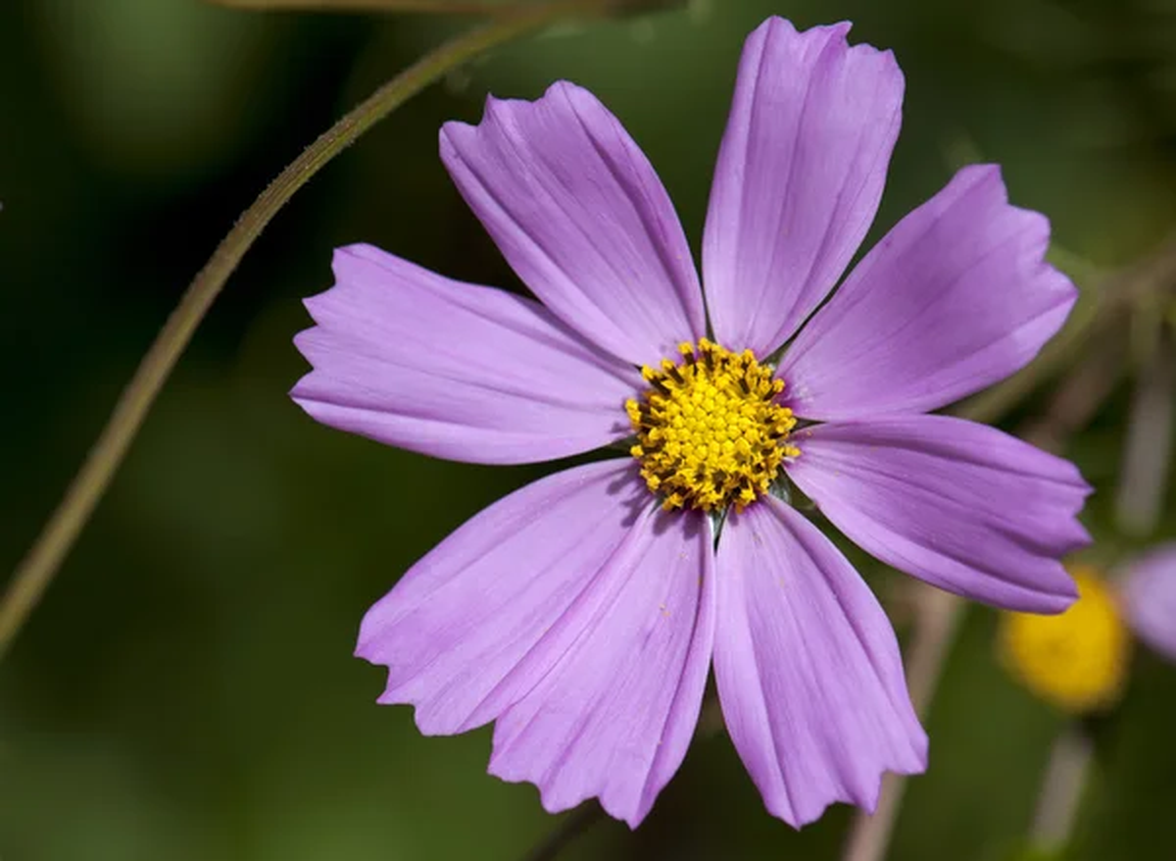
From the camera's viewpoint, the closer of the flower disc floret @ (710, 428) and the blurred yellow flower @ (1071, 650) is the flower disc floret.
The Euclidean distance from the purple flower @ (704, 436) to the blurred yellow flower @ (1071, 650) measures 5.7 centimeters.
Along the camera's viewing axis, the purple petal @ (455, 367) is 18.2 centimeters out.
